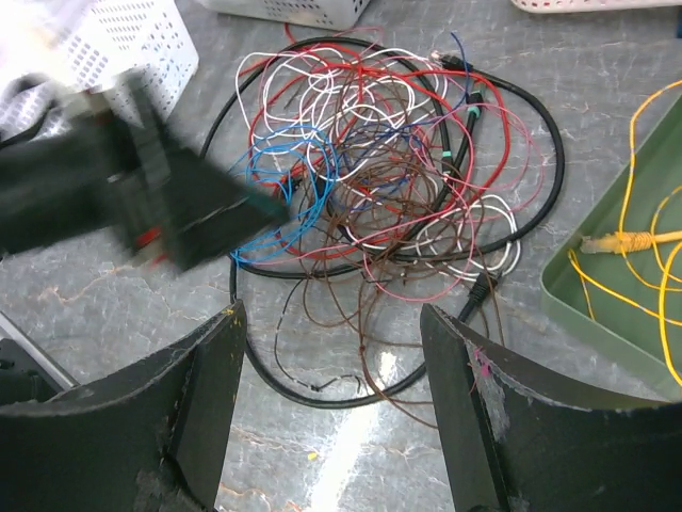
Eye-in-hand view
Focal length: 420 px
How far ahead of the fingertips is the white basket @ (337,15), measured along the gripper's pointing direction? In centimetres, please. About 42.4 centimeters
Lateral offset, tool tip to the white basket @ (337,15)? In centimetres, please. Right 0.3 centimeters
